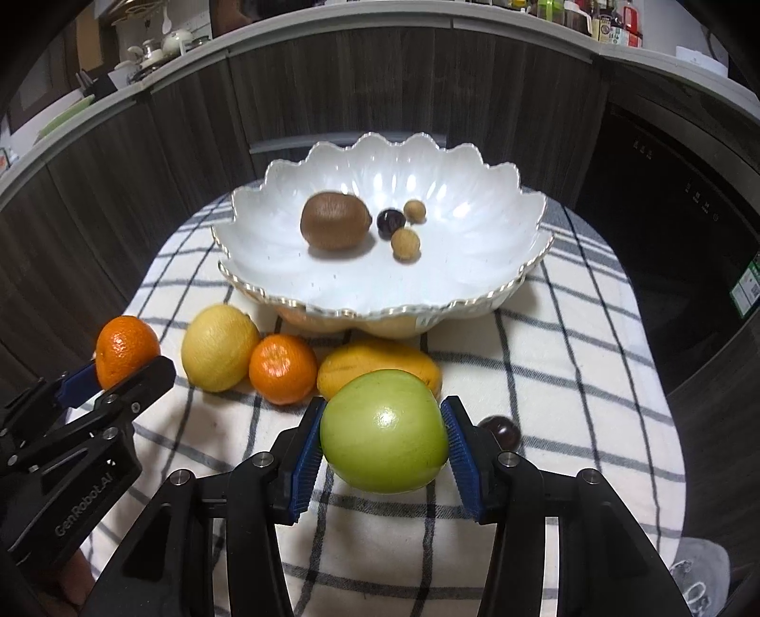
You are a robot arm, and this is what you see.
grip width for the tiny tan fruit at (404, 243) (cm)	2.4
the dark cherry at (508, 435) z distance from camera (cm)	14.6
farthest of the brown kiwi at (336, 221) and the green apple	brown kiwi
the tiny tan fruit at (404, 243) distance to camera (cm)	23.7
